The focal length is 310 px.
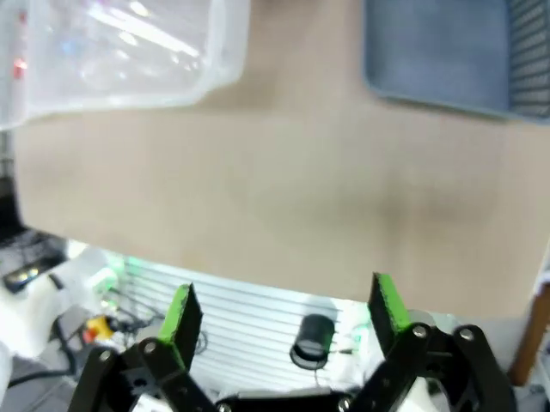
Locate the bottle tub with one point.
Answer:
(119, 51)

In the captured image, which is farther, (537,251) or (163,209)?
(163,209)

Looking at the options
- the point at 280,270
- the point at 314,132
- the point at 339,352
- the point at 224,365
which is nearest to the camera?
the point at 314,132

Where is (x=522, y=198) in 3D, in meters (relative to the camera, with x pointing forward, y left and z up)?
(0.351, -0.359, 0.020)

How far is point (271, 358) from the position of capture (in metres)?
0.724

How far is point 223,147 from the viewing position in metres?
0.462

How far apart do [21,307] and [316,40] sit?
2.538 feet

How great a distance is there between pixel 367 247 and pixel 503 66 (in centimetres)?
33.8

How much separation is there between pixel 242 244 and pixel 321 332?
0.276m

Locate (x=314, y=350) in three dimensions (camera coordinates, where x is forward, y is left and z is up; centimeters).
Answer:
(58.9, -7.9, -28.3)

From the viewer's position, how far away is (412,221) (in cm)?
40.9

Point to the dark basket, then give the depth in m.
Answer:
[455, 51], 0.333 m

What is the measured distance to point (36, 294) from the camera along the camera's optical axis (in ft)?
1.817

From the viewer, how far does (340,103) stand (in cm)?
39.8

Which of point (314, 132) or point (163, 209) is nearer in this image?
point (314, 132)

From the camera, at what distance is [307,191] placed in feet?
1.454

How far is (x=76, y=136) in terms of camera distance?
0.551 metres

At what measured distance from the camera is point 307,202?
17.60 inches

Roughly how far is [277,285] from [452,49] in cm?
44.8
